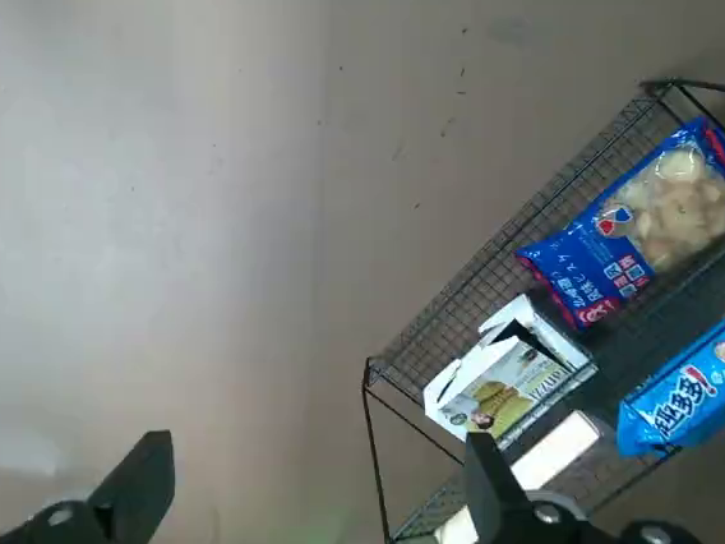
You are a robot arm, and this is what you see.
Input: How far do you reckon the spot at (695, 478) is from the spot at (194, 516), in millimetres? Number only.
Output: 627
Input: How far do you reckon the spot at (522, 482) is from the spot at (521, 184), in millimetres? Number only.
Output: 278
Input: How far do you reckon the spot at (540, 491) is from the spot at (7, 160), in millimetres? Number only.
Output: 631
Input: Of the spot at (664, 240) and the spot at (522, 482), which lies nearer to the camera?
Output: spot at (522, 482)
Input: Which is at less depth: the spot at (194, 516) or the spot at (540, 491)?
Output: spot at (540, 491)
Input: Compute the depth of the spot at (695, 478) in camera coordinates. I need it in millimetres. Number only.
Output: 579
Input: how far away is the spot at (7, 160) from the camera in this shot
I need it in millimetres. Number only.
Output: 544
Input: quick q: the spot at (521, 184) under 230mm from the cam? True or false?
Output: False.
